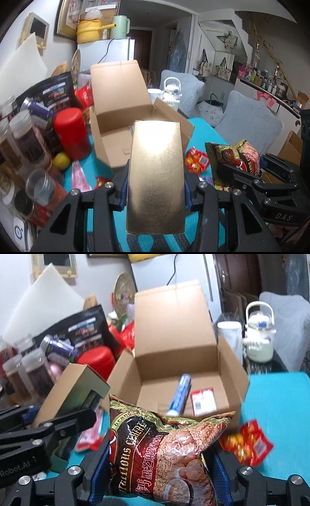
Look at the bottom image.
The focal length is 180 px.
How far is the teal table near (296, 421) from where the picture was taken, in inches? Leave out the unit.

11.3

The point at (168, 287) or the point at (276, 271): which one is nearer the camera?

point at (168, 287)

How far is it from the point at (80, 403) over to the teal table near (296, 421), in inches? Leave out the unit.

15.5

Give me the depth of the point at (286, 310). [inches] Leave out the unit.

23.2

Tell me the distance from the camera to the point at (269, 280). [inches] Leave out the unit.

99.1

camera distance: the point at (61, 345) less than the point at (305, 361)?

Yes.

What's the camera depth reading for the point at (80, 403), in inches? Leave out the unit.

6.0

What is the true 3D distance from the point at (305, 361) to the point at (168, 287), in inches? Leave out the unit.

63.3

